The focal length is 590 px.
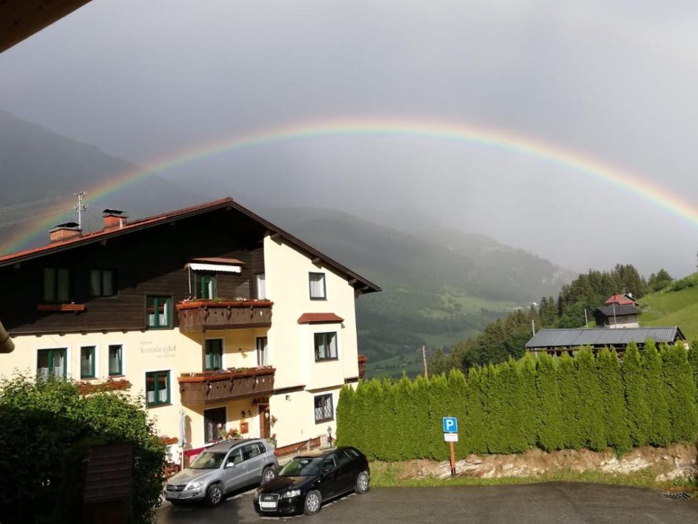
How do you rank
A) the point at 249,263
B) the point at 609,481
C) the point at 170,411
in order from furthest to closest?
the point at 249,263 → the point at 170,411 → the point at 609,481

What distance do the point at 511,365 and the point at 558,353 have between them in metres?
50.8

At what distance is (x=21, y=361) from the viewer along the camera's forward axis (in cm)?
2188

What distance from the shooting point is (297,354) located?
3249cm

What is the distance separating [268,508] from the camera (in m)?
18.2

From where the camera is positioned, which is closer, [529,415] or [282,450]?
[529,415]

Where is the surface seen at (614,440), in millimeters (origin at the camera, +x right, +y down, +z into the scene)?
(10379, 6950, 23292)

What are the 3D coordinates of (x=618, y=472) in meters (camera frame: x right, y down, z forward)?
(10.34, 8.07, 22.94)

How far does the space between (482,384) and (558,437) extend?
3.61m

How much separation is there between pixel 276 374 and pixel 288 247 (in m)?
6.99

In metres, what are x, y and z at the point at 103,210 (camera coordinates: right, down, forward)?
(-13.19, -2.75, 31.37)

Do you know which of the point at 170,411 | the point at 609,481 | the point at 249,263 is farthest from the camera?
the point at 249,263

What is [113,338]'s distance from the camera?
990 inches

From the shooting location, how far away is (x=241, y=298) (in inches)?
1195

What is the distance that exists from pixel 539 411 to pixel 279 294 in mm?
14563

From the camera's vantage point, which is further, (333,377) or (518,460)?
(333,377)

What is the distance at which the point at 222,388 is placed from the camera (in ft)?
89.8

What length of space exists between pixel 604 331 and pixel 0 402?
73.2 meters

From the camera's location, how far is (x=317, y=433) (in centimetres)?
3305

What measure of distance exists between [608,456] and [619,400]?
2.25 meters

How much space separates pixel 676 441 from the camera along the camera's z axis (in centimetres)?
2240

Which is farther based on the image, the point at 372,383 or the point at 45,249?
the point at 372,383

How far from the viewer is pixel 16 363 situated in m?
21.8
